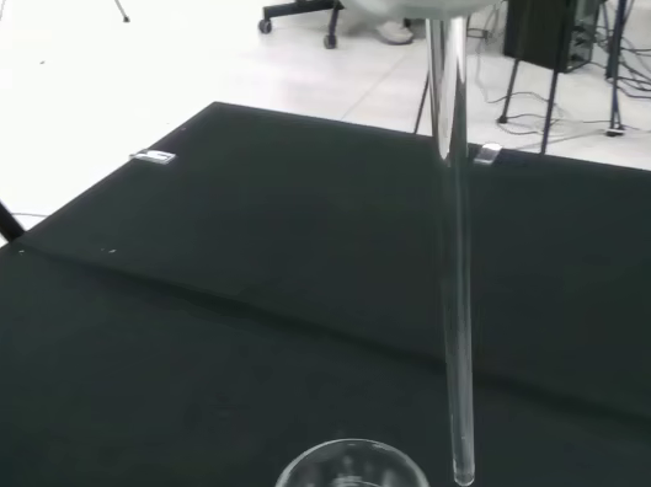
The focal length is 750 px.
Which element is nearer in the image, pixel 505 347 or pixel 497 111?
pixel 505 347

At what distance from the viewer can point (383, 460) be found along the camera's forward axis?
0.348m

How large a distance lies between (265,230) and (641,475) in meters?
0.364

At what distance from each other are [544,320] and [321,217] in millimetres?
227

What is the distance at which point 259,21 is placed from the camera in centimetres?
335.0

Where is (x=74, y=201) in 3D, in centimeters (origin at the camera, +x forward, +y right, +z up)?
(72.8, -24.1, 4.1)

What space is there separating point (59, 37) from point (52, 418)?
10.242 feet

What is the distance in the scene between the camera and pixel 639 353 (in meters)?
0.528

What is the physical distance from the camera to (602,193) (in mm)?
705

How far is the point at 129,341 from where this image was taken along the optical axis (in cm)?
55.8

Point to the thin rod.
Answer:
[457,260]

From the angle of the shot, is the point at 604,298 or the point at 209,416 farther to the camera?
the point at 604,298

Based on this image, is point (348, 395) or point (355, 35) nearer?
point (348, 395)

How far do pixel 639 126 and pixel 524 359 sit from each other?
7.114 feet

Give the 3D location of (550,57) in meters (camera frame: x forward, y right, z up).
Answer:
(2.744, 0.817, 0.678)

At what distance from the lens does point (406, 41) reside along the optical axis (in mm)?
3085

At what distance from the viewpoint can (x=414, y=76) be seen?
110.23 inches

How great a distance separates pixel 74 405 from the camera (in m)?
0.507
